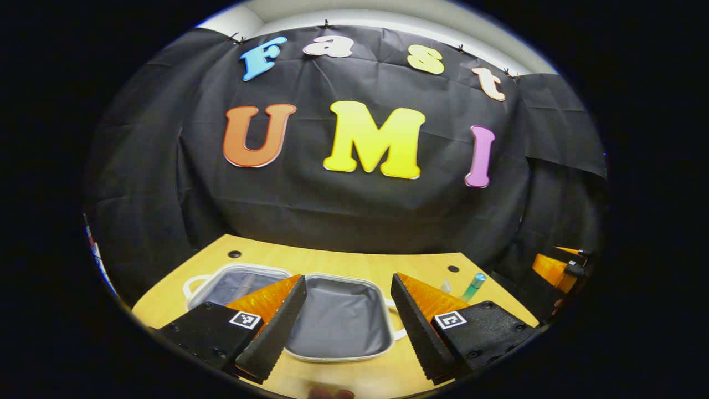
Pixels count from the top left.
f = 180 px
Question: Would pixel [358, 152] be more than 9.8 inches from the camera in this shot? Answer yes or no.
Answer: Yes

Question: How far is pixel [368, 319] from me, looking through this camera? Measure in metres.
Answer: 0.308 metres

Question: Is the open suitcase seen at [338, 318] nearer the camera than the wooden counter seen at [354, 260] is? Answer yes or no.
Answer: Yes

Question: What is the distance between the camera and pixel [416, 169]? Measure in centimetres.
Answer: 57.4 centimetres

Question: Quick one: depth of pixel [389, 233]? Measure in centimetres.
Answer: 62.8 centimetres

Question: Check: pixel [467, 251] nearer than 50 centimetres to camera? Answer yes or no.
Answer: No

